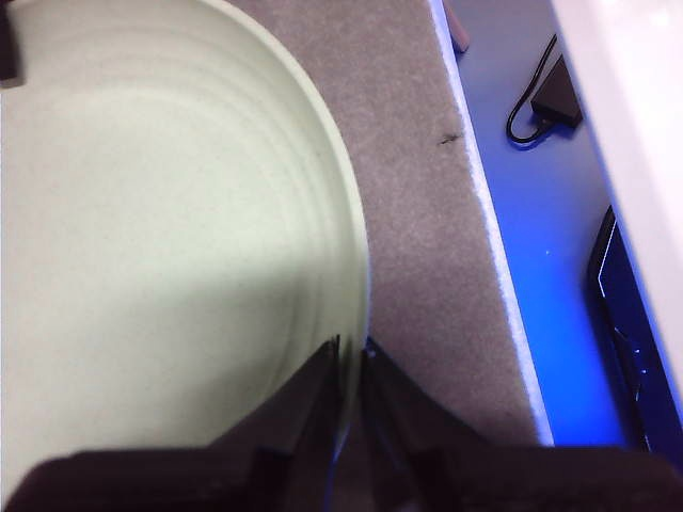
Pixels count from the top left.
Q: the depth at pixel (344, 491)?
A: 23 centimetres
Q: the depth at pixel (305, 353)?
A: 16 centimetres
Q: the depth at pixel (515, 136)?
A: 106 centimetres
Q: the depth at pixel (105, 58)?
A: 18 centimetres
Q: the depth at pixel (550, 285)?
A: 99 centimetres
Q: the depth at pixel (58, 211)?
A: 19 centimetres
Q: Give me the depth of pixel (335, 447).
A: 11 centimetres
